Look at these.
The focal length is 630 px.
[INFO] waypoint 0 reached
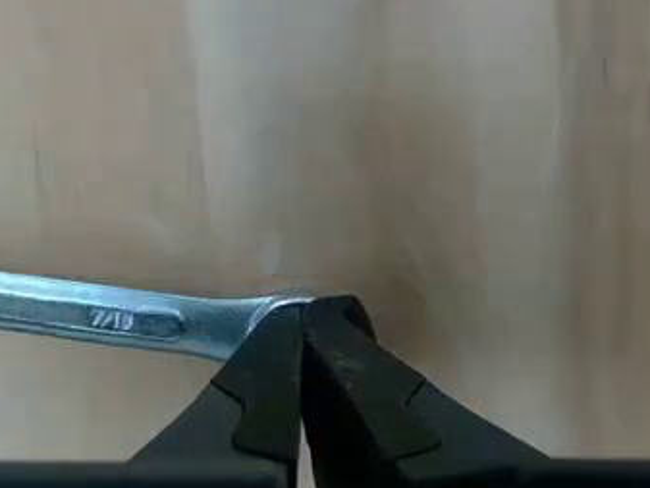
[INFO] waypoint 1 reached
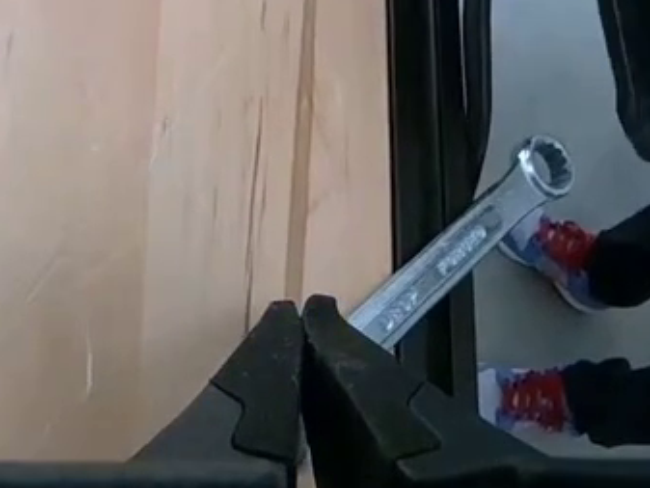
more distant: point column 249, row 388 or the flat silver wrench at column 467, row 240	the flat silver wrench at column 467, row 240
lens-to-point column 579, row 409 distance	95.0 centimetres
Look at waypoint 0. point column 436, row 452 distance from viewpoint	6.1 centimetres
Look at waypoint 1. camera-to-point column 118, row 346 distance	11.0 centimetres
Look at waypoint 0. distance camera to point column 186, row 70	9.2 centimetres
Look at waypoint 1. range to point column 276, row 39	13.4 centimetres
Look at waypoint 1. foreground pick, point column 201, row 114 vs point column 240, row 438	point column 240, row 438
